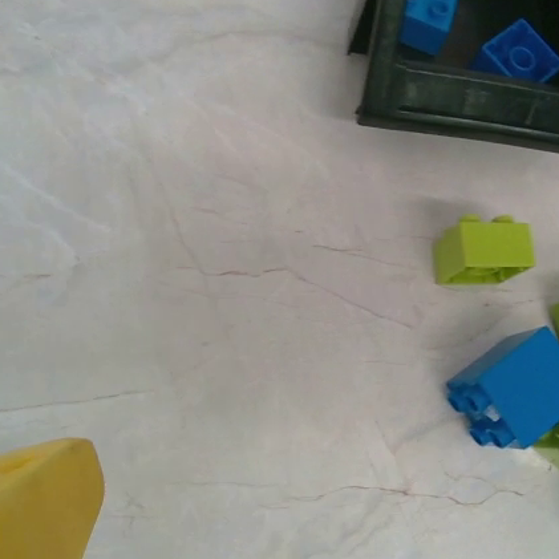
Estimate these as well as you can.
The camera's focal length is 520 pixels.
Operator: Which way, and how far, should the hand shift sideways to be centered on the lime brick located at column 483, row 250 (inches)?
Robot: 2.0 inches to the right.
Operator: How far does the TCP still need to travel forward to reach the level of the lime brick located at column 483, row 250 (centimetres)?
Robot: ~12.4 centimetres.
